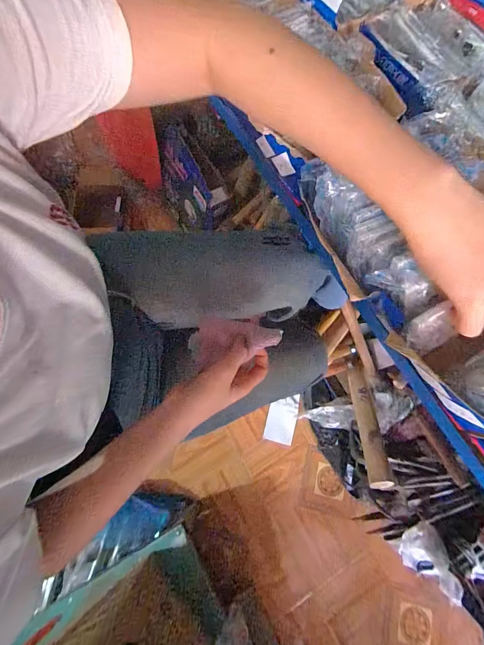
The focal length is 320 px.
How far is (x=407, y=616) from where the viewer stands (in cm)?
93.3

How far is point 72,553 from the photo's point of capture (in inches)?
13.88

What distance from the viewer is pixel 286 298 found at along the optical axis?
456 millimetres

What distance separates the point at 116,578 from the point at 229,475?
33.9cm

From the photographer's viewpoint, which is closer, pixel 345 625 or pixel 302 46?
pixel 302 46

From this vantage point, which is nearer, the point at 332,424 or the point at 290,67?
the point at 290,67

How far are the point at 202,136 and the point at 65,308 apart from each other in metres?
0.300

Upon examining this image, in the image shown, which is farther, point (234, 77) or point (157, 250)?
point (157, 250)

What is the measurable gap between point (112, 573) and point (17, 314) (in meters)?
0.856

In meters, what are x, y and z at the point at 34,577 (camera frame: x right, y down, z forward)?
(-0.185, 0.223, 0.337)

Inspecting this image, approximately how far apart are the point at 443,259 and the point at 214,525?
981 mm

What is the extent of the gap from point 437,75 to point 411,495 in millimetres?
802

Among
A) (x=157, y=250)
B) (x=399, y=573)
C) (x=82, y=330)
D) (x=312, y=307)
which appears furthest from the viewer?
(x=399, y=573)

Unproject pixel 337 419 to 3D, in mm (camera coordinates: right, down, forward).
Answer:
(253, 240, 853)

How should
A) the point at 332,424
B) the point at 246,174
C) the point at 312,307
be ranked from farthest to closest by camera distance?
the point at 332,424, the point at 312,307, the point at 246,174

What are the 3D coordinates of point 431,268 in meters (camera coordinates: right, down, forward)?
(0.154, -0.046, 0.243)

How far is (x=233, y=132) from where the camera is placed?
0.403 meters

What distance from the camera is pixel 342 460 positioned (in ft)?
3.053

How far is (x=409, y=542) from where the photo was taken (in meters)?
0.761

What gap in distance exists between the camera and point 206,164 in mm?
438

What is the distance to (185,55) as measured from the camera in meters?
0.219

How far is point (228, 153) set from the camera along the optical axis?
1.384 feet

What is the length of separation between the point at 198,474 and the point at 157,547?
21.5 centimetres
